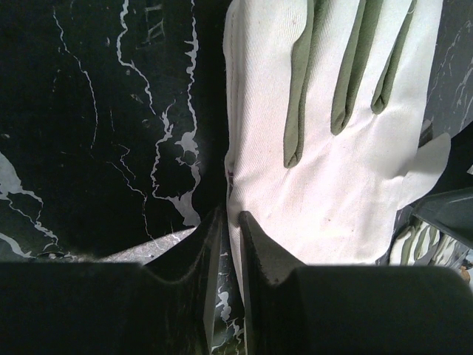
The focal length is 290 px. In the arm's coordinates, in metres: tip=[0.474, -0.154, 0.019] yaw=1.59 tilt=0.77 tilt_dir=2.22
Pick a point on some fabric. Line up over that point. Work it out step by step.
Fabric: at (327, 207)
Where the gripper would land: (229, 216)
Offset right in the image ≈ 0.073 m
Offset up in the image ≈ -0.016 m (as if seen from straight overhead; perspective puts the point's pixel above the landing spot)
Image right, in the arm's axes = (cos(yaw), sin(yaw)) = (cos(1.59), sin(1.59)) = (-0.019, 1.000)
Image up, in the arm's axes = (-sin(yaw), cos(yaw)) = (-1.000, -0.019)
Move = offset right × image right + offset up × image up = 0.073 × (-0.019, 1.000) + (-0.016) × (-1.000, -0.019) = (0.015, 0.073) m
New position = tip + move = (0.474, -0.154) + (0.015, 0.073) = (0.489, -0.081) m
Length of the move = √(0.015² + 0.073²) = 0.075 m
Already lined up (within 0.02 m)? 0.075 ≥ 0.02, so no
